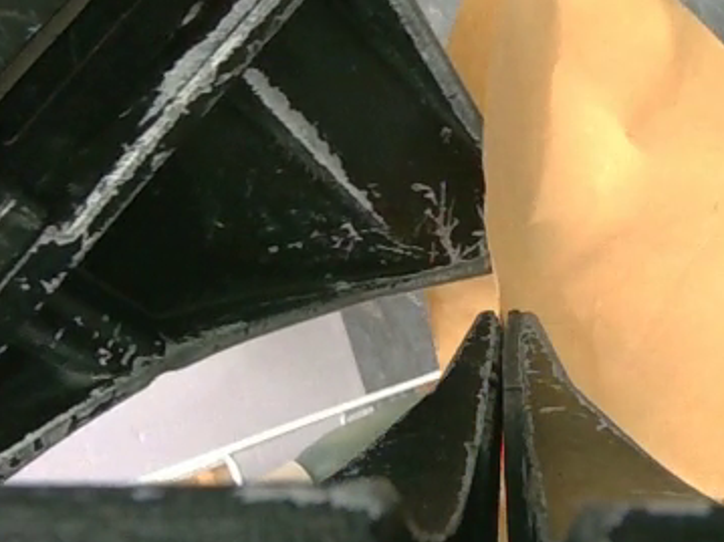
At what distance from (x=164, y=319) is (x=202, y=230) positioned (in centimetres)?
1.4

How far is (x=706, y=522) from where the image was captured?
0.03 metres

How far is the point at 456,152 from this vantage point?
148 millimetres

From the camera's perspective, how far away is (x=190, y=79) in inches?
4.44

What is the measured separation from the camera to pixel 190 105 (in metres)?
0.11

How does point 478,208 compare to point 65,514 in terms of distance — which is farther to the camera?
point 478,208

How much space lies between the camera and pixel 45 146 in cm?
12.0

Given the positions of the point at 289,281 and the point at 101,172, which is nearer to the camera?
the point at 101,172

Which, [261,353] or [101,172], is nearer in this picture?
[101,172]

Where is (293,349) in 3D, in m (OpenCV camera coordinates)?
(-0.058, 0.070, 0.817)

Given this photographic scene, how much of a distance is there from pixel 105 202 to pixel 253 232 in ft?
0.10

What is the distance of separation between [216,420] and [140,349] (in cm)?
66.9

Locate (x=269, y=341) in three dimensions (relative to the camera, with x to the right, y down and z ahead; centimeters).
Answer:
(-7.8, 6.1, 80.4)

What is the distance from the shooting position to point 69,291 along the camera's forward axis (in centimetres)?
12.2

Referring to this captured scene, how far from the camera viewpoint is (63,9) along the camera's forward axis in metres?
0.12

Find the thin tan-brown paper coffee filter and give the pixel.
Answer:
(658, 218)

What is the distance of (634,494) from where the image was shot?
0.242ft

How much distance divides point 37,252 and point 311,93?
4.4cm
